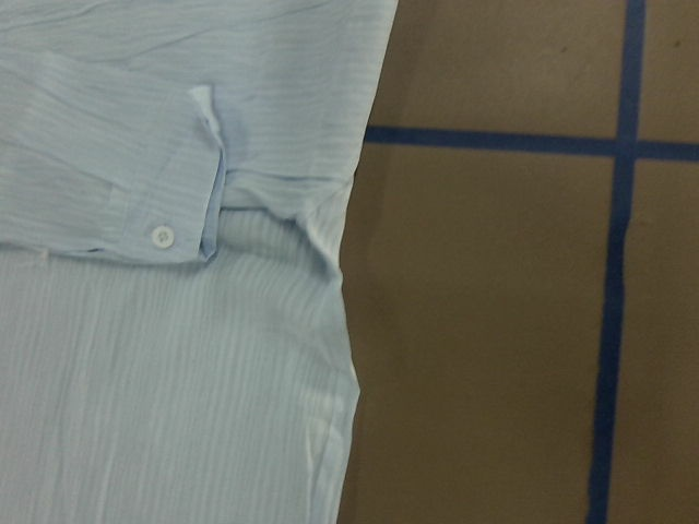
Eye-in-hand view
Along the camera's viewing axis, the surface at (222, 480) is 272 millimetres out.
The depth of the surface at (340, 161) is 264 millimetres.
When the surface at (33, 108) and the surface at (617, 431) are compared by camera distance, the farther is the surface at (33, 108).
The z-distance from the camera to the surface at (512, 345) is 254 millimetres.
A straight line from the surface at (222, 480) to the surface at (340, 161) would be 183 millimetres long.
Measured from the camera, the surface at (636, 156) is 252 millimetres away.
